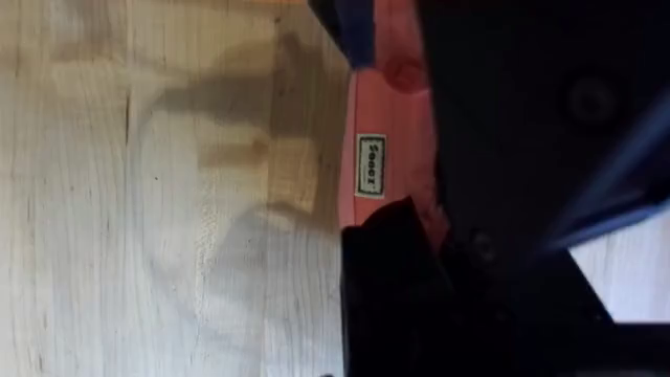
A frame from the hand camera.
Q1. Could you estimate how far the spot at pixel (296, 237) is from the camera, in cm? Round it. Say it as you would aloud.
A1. Twenty-six centimetres.

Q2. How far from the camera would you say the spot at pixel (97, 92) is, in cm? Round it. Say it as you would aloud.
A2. Twenty-five centimetres.

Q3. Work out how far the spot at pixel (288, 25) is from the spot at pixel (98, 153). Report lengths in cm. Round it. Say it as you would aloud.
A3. Fifteen centimetres.

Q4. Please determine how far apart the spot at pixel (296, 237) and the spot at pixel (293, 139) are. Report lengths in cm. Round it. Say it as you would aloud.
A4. Seven centimetres.

